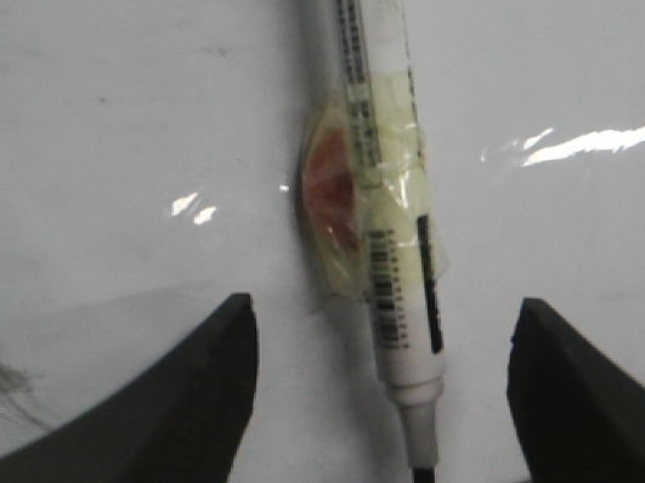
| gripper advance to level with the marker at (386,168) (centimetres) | 1.4 |
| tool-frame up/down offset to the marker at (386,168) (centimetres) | 3.0 up |
